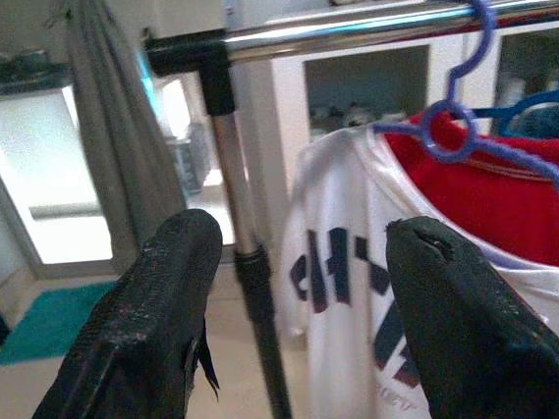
Query: Depth of the spot at pixel <101, 171> minus depth of the spot at pixel <464, 115>? (in inches) Answer in a sentence.
Result: The spot at pixel <101, 171> sits 33.5 in further back.
Query: What's the camera's distance to the spot at pixel <455, 16>? (in inches) Tell me briefly.
Result: About 9.4 in from the camera.
Query: How much distance separates the camera from the spot at pixel <121, 49>? (in inches) Tell me briefly.
Result: About 38.9 in.
Query: Estimate the distance from the camera to the spot at pixel <241, 162>. (in inches) Answer in a sentence.
Result: Its depth is about 12.2 in.
Query: Distance of the spot at pixel <135, 96> from camera < 80 in? (yes/no)
Result: yes
Query: What is the depth value of the spot at pixel <302, 30>? (in inches) Tell me briefly.
Result: Estimated at 9.8 in.
Query: Give an estimate of the distance between the spot at pixel <121, 49> and the spot at pixel <464, 115>. (in inches) Answer in a sentence.
Result: That's roughly 37.6 in.
